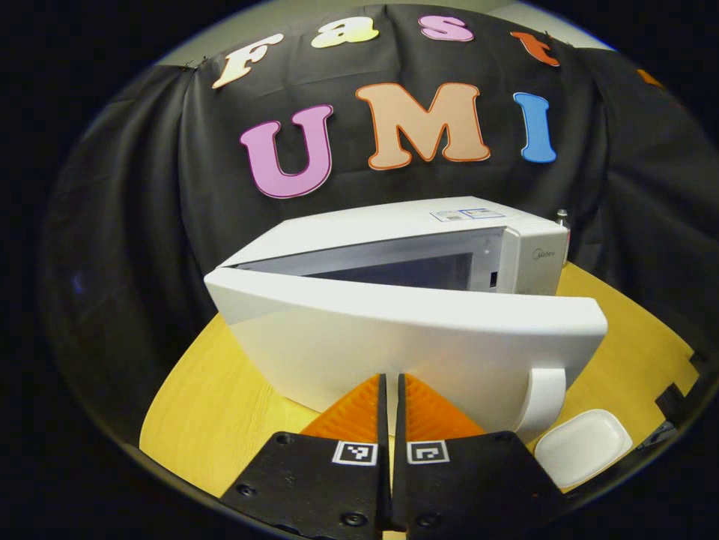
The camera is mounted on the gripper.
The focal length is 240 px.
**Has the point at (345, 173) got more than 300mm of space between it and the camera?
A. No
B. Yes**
B

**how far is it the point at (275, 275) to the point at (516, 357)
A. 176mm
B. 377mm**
A

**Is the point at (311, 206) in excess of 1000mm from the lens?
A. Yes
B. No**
B

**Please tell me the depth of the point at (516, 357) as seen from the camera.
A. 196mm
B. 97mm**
B

